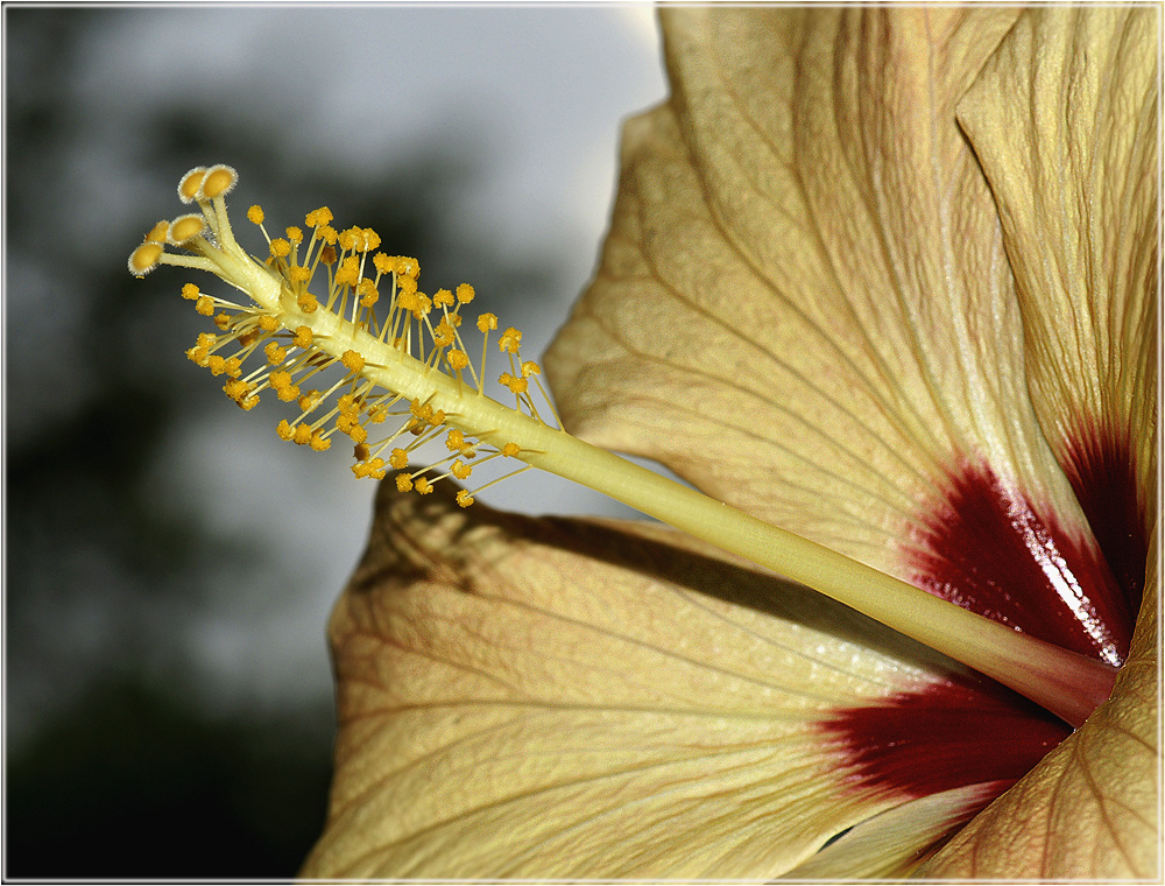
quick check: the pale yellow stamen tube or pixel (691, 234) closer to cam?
the pale yellow stamen tube
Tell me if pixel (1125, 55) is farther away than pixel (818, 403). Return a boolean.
false
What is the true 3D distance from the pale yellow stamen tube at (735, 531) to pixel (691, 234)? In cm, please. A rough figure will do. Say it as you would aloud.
three centimetres
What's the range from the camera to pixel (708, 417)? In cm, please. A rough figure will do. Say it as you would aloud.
thirteen centimetres
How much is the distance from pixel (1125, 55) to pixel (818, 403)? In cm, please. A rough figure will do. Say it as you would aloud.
three centimetres
